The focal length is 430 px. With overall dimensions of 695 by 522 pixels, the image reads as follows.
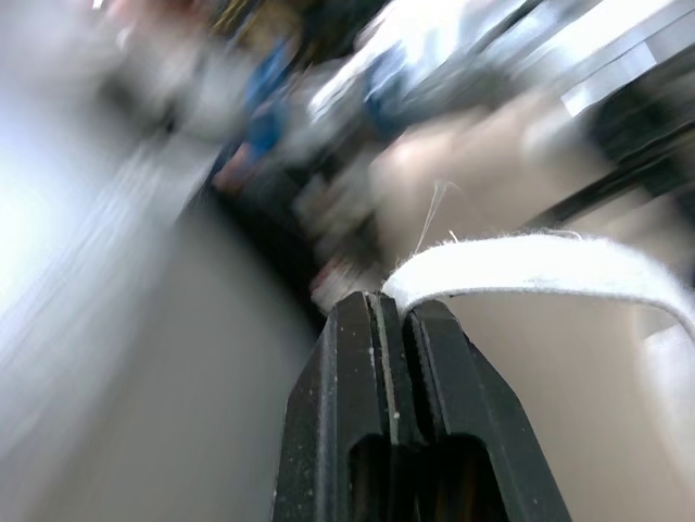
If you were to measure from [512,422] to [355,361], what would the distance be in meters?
0.024

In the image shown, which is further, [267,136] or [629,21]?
[267,136]

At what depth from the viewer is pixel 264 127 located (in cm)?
30.5

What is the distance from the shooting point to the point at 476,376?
64 millimetres

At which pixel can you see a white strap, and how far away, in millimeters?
(543, 266), 79 millimeters

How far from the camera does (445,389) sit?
2.39 inches

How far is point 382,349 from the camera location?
68 millimetres

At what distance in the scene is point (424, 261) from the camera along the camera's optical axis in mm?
84

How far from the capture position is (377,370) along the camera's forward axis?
0.064 meters

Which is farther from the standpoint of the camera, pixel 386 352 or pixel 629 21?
pixel 629 21

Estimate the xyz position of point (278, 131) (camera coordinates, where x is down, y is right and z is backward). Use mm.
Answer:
(-97, -50, -305)

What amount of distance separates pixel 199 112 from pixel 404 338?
26.6cm

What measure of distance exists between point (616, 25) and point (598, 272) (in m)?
0.104

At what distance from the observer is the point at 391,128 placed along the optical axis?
0.278 m

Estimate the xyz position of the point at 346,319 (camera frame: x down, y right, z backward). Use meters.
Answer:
(0.009, 0.000, -0.073)

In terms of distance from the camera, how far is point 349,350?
66 millimetres

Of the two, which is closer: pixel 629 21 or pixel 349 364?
pixel 349 364
